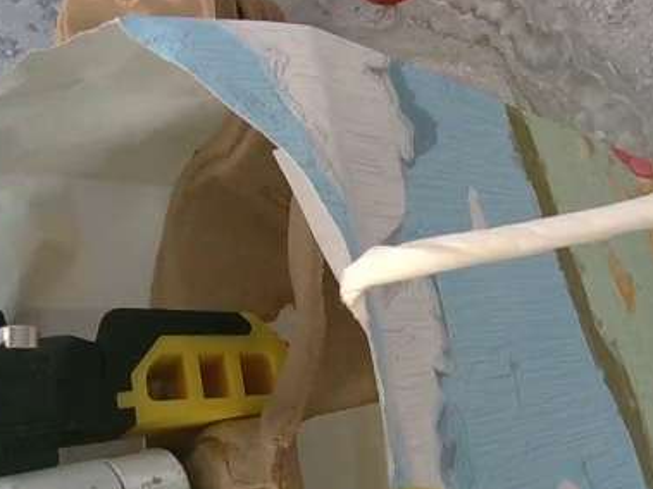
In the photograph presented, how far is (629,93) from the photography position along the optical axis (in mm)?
319

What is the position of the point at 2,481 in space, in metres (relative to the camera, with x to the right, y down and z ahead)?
(-0.035, 0.026, 0.076)

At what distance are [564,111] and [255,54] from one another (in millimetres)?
275

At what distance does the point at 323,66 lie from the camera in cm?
11.5

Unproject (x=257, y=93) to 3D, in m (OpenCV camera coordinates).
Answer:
(-0.010, -0.023, 0.103)

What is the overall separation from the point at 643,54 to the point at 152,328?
0.903ft

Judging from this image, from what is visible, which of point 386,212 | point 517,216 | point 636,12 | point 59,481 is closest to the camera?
point 59,481

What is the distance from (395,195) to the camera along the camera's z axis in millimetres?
112

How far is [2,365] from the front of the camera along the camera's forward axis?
0.083m

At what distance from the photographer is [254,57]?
0.109 metres

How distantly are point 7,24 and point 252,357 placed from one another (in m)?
0.752

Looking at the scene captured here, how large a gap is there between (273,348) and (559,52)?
25.8 centimetres

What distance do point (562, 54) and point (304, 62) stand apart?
277 millimetres

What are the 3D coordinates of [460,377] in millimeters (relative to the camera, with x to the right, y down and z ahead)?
(23, 22, 111)

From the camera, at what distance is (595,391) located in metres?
0.141

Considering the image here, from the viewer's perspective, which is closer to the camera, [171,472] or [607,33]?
[171,472]

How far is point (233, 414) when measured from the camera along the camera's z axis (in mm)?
156

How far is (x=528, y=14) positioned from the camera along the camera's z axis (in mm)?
367

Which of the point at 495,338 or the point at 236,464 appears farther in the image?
the point at 236,464

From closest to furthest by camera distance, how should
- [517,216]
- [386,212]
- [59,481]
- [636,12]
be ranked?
[59,481]
[386,212]
[517,216]
[636,12]

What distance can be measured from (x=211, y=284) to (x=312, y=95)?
100 millimetres

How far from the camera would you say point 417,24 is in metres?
0.430
